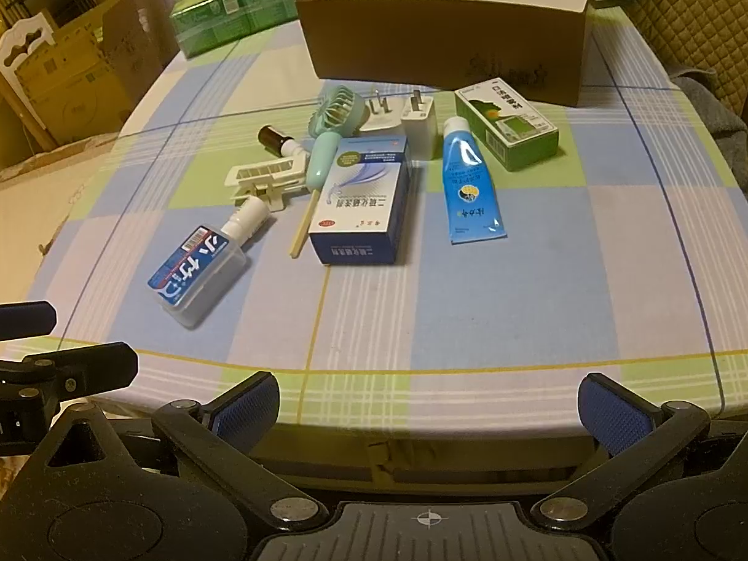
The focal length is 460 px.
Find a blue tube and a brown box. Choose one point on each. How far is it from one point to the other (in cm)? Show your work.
Blue tube: at (472, 206), depth ~ 39.2 cm
Brown box: at (441, 15), depth ~ 43.4 cm
Gap in the image plane ~ 21.4 cm
Depth gap = 43.4 - 39.2 = 4.2 cm
Total distance = sqrt(gap in the image plane**2 + depth gap**2) = sqrt(21.4**2 + 4.2**2) = 21.8 cm
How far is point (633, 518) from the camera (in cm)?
5.2
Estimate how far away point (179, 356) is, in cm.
33.8
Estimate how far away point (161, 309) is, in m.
0.369
